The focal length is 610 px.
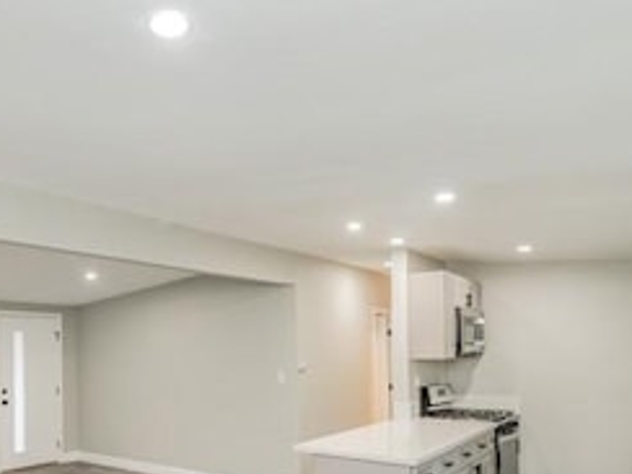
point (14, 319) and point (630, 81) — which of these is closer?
point (630, 81)

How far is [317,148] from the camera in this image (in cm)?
288

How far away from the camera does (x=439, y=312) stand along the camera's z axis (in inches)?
210

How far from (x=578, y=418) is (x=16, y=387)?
6.07 meters

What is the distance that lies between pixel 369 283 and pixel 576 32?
5680mm

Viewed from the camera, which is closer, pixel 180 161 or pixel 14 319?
pixel 180 161

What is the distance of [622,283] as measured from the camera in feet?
20.3

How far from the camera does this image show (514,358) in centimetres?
637

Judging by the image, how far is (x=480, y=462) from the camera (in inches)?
191

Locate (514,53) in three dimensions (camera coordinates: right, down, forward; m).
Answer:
(0.52, -0.50, 2.08)

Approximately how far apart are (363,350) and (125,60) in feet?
19.2

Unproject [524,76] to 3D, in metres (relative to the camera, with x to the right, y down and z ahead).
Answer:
(0.60, -0.47, 2.26)

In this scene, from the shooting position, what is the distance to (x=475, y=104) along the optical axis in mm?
2478

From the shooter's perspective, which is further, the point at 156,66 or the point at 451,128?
the point at 451,128

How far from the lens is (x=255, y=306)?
20.8 feet

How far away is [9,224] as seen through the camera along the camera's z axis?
308cm

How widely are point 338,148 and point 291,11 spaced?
1208mm

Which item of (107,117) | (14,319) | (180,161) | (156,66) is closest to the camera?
(156,66)

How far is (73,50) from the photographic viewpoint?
5.84 feet

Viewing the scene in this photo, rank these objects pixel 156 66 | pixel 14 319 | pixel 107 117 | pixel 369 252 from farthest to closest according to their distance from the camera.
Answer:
1. pixel 14 319
2. pixel 369 252
3. pixel 107 117
4. pixel 156 66

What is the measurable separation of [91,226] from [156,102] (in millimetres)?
1696

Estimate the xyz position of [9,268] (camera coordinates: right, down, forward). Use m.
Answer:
(-2.91, 0.27, 5.32)

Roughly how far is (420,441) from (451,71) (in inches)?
108
